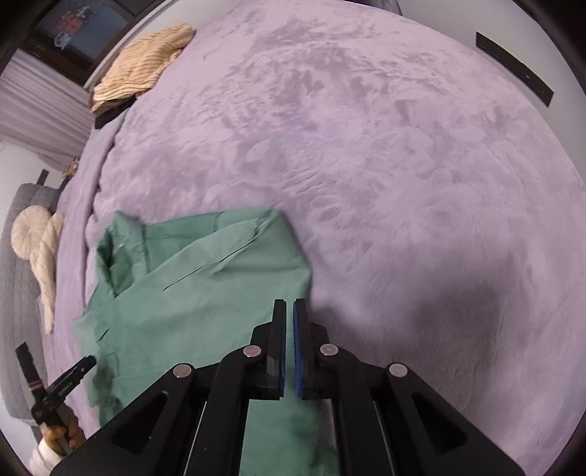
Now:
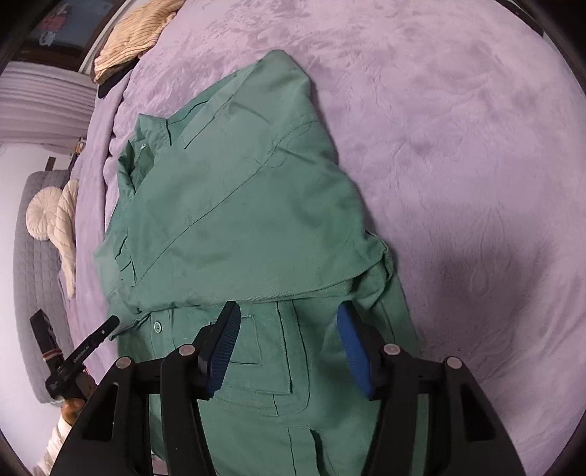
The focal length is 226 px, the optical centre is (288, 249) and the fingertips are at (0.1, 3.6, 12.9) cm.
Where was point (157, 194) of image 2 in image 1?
[136, 320]
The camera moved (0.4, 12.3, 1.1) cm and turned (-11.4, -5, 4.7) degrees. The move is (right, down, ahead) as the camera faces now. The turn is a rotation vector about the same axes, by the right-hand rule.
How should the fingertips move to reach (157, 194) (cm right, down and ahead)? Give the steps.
Match in image 1: (136, 320)
Lens distortion: too large to triangulate
Depth ≈ 23.4 cm
Right of the camera ≈ -15.8 cm
Down from the camera ≈ -6.7 cm
Offset = (right, down, depth) − fingertips = (-15.8, -6.7, 23.4) − (0.1, 3.6, 12.9) = (-15.9, -10.3, 10.5) cm
Would closing now pinch that exact spot? no
